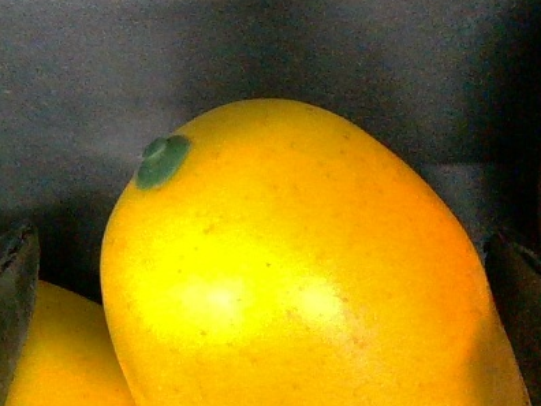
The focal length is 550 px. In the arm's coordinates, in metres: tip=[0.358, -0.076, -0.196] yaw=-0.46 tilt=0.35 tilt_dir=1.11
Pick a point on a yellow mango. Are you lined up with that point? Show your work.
Yellow mango: pixel (299, 295)
Spot straight below the gripper: (260, 245)
Error right in the picture ≈ 0.002 m
Error up in the picture ≈ 0.007 m, ignoring height (the point only appears below the landing spot because of the viewpoint)
Picture right, in the arm's axes = (cos(yaw), sin(yaw)) = (cos(-0.46), sin(-0.46)) = (0.896, -0.444)
Picture up, in the arm's axes = (-sin(yaw), cos(yaw)) = (0.444, 0.896)
Move = error right × picture right + error up × picture up = 0.002 × (0.896, -0.444) + 0.007 × (0.444, 0.896) = (0.005, 0.005) m
New position = tip + move = (0.358, -0.076) + (0.005, 0.005) = (0.363, -0.071) m
Length of the move = √(0.005² + 0.005²) = 0.007 m
Lined up (within 0.02 m)? 0.007 < 0.02, so yes
